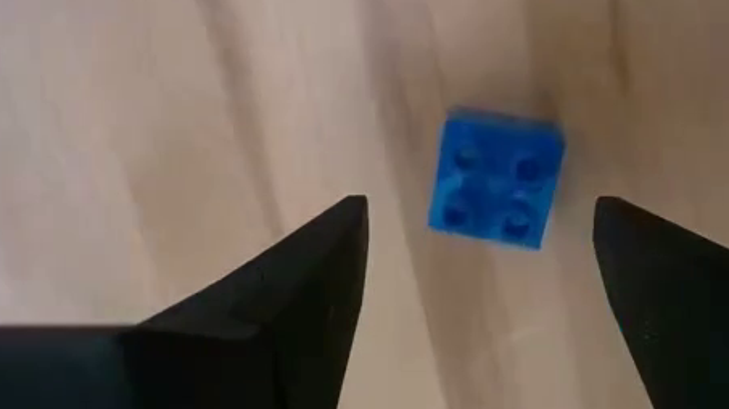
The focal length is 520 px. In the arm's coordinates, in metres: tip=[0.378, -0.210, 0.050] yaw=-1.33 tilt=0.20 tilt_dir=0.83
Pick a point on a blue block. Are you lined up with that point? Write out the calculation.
Blue block: at (499, 163)
Going straight down, the gripper lands at: (482, 181)
Gap right in the picture ≈ 0.004 m
Gap up in the picture ≈ 0.005 m
Picture right, in the arm's axes = (cos(yaw), sin(yaw)) = (cos(-1.33), sin(-1.33)) = (0.238, -0.971)
Picture up, in the arm's axes = (-sin(yaw), cos(yaw)) = (0.971, 0.238)
Move = gap right · picture right + gap up · picture up = 0.004 · (0.238, -0.971) + 0.005 · (0.971, 0.238) = (0.006, -0.003) m
Target = tip + move = (0.378, -0.210) + (0.006, -0.003) = (0.384, -0.213) m
Length of the move = √(0.006² + (-0.003)²) = 0.007 m
Lined up (within 0.02 m)? 0.007 < 0.02, so yes
